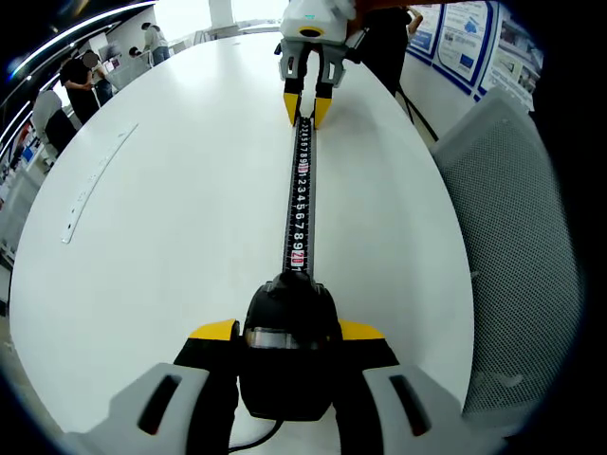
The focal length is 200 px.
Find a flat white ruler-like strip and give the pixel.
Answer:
(82, 197)

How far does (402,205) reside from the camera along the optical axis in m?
0.198

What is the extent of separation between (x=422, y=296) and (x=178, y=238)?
0.789 ft

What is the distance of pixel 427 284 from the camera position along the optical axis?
157mm

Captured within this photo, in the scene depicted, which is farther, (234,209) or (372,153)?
(372,153)

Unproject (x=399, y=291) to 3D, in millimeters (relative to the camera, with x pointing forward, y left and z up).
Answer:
(155, -94, -55)

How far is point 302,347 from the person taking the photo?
68 mm

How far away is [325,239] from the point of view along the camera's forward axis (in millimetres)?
177

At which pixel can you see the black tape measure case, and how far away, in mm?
(287,336), 71 mm

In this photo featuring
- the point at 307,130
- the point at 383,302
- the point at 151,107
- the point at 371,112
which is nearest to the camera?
the point at 383,302

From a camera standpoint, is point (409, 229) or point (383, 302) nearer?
point (383, 302)

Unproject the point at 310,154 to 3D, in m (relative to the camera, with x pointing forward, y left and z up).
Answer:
(0.214, -0.018, 0.087)

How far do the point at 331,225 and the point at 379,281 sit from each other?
68 mm

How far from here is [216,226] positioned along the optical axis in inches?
7.07

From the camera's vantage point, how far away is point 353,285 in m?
0.158

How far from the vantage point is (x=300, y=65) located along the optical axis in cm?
19.5

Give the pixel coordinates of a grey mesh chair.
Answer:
(517, 238)

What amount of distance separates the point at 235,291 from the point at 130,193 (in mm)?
206

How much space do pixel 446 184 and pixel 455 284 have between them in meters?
0.168

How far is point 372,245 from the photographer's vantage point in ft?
0.574
